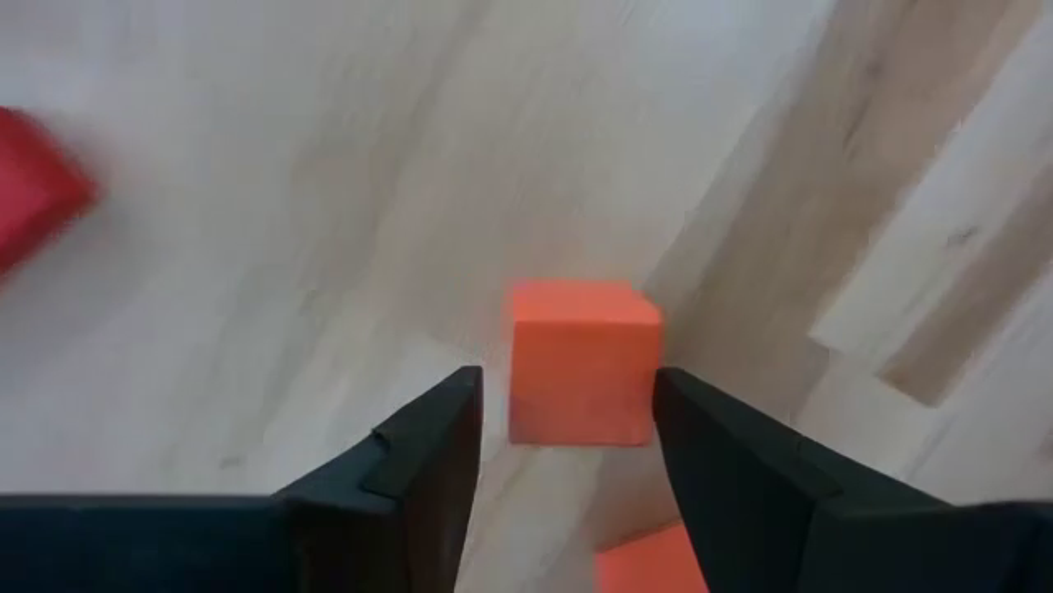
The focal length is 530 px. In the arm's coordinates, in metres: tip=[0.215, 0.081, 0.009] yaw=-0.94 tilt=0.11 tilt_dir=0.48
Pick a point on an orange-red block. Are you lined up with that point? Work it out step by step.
Orange-red block: at (579, 363)
Where the gripper would land: (579, 394)
Offset right in the picture ~ -0.001 m
Offset up in the picture ~ 0.009 m
Picture right, in the arm's axes = (cos(yaw), sin(yaw)) = (cos(-0.94), sin(-0.94)) = (0.590, -0.808)
Picture up, in the arm's axes = (-sin(yaw), cos(yaw)) = (0.808, 0.590)
Move = offset right * picture right + offset up * picture up = -0.001 * (0.590, -0.808) + 0.009 * (0.808, 0.590) = (0.007, 0.006) m
New position = tip + move = (0.215, 0.081) + (0.007, 0.006) = (0.222, 0.087) m
Length of the move = sqrt(0.007**2 + 0.006**2) = 0.009 m
Lined up (within 0.02 m)? 0.009 < 0.02, so yes
